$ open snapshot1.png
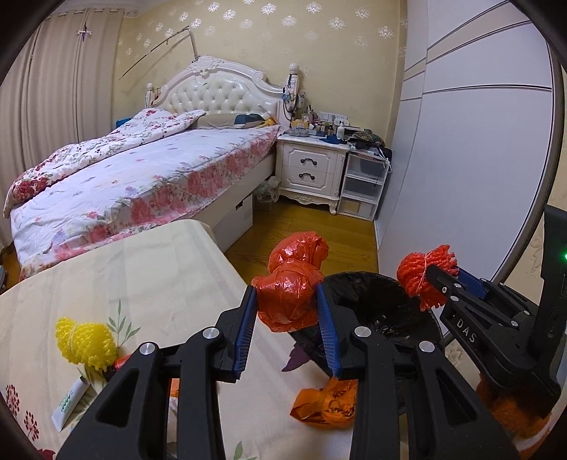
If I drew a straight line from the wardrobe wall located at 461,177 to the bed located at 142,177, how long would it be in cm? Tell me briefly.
Roughly 100.9 centimetres in a straight line.
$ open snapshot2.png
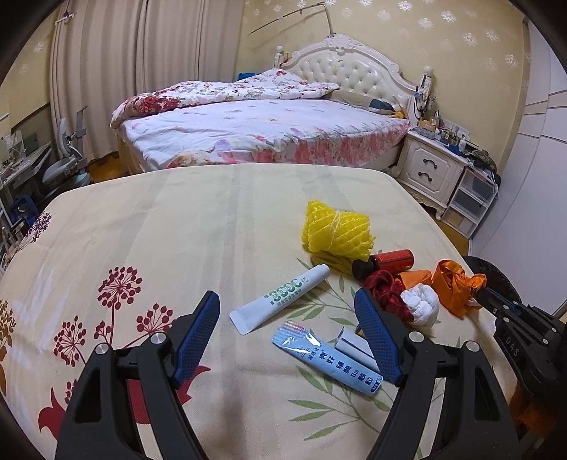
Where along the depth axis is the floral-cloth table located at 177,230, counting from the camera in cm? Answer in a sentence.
The camera is 23.5 centimetres from the floral-cloth table located at 177,230.
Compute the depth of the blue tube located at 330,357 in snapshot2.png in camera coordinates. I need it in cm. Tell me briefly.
Approximately 13.8 centimetres.
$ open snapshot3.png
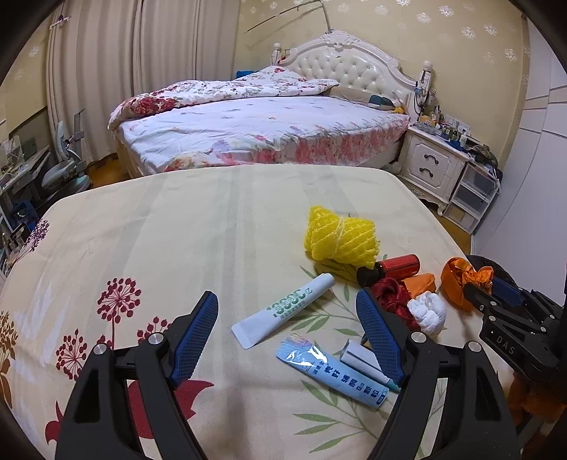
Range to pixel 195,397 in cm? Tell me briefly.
11.5 centimetres.
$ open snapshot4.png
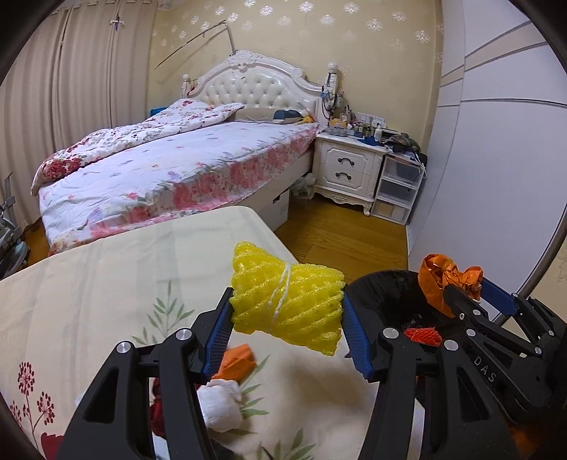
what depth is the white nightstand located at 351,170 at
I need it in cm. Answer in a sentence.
The camera is 152.9 centimetres from the white nightstand located at 351,170.
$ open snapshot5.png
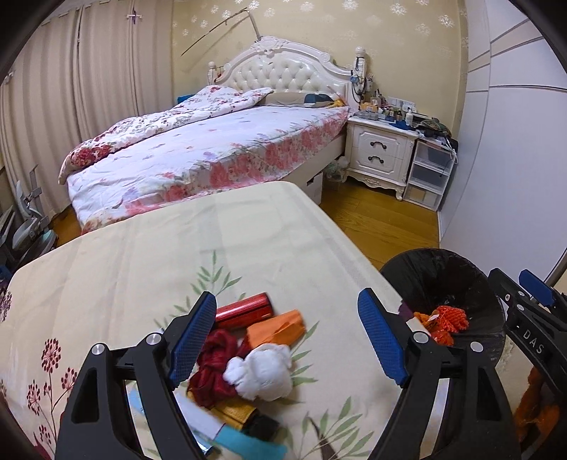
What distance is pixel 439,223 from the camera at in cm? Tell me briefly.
About 130.4 centimetres.
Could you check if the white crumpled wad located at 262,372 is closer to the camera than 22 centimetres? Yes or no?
yes
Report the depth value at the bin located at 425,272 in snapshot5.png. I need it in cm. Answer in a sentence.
Its depth is about 34.5 centimetres.
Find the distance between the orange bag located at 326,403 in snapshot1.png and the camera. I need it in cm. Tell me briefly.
About 12.3 centimetres from the camera.
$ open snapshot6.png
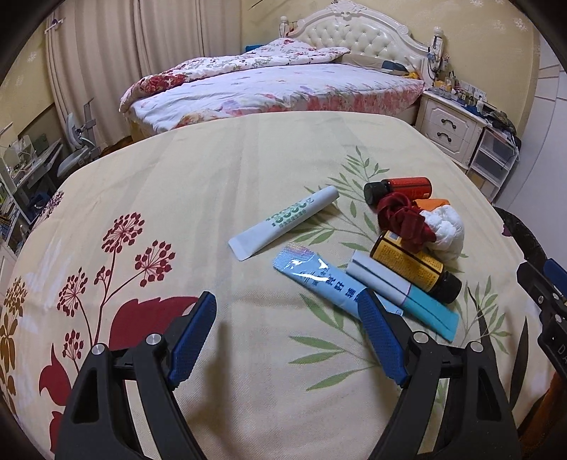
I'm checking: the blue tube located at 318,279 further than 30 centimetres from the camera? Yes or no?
no
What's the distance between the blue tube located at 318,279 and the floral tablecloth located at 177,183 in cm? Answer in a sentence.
I get 18.7 centimetres.
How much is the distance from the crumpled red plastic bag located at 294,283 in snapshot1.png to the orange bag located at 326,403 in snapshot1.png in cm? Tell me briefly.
Straight line: 9.9 centimetres.
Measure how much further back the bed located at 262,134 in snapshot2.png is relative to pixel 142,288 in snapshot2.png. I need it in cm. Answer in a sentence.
I'd say 39.1 centimetres.
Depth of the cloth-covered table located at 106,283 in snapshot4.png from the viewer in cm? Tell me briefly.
21.9 centimetres, roughly.
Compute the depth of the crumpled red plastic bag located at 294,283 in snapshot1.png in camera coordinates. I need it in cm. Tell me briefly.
About 11.9 centimetres.
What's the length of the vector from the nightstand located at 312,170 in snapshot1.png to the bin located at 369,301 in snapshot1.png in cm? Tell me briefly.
Roughly 133.8 centimetres.
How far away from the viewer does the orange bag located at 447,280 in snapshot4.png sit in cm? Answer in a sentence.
It's roughly 14.6 centimetres from the lens.
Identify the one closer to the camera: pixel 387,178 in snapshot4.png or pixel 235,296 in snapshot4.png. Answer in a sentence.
It's pixel 235,296 in snapshot4.png.
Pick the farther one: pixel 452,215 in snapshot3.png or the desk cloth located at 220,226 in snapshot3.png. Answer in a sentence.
It's pixel 452,215 in snapshot3.png.
